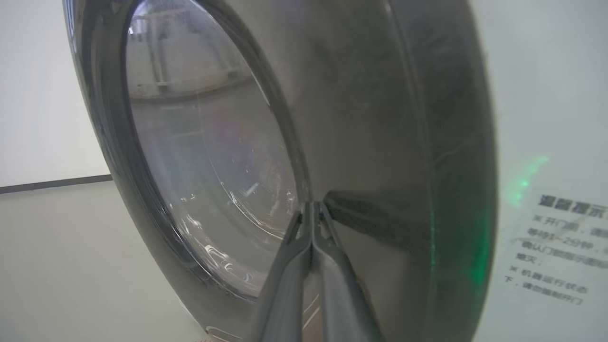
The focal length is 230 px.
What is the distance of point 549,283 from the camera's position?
79 mm

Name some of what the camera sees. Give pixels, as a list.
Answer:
- paper notice [555,251]
- glass window [204,157]

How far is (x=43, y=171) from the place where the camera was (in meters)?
0.96
